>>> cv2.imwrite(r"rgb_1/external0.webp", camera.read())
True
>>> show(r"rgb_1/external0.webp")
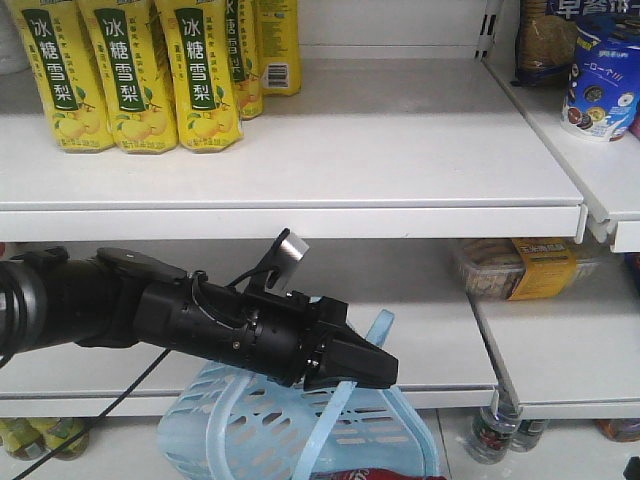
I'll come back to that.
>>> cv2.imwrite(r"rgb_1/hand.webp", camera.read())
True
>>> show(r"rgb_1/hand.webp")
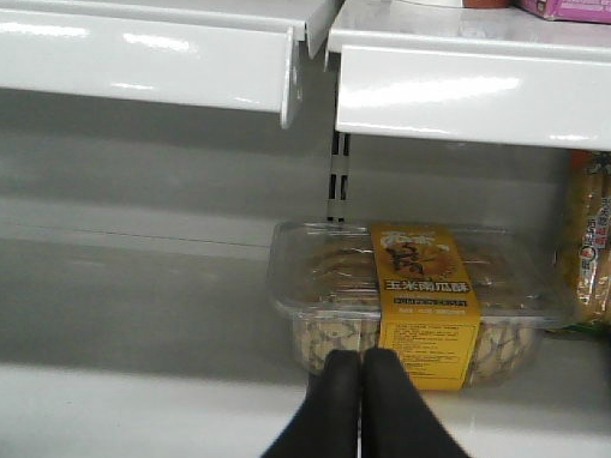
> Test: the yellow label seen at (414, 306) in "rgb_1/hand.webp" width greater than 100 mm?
No
